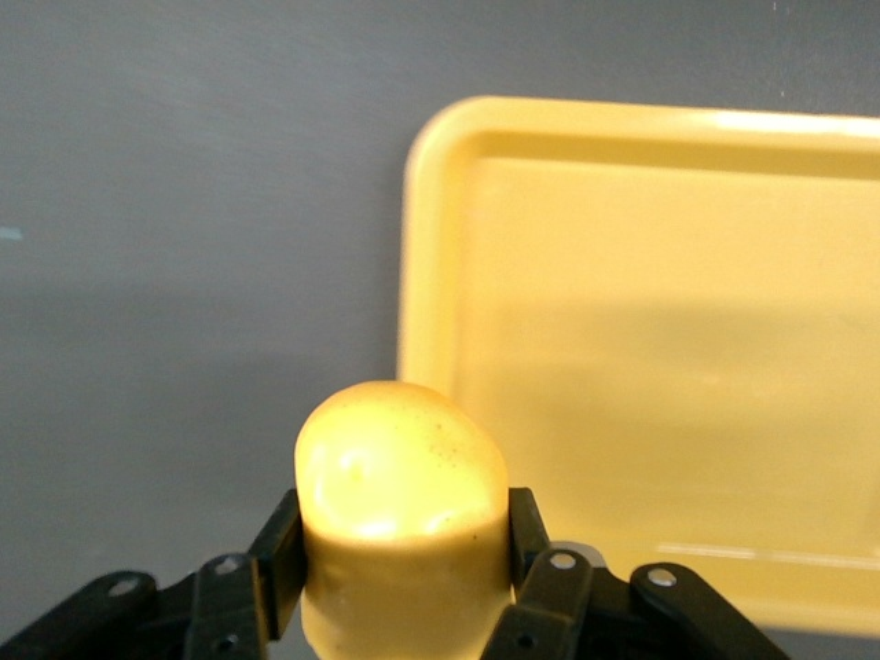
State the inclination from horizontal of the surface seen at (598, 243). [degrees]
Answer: 1°
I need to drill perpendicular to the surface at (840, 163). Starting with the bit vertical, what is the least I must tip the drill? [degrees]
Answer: 57°
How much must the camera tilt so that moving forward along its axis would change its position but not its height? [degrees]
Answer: 76°
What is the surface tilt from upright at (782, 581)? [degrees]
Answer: 46°
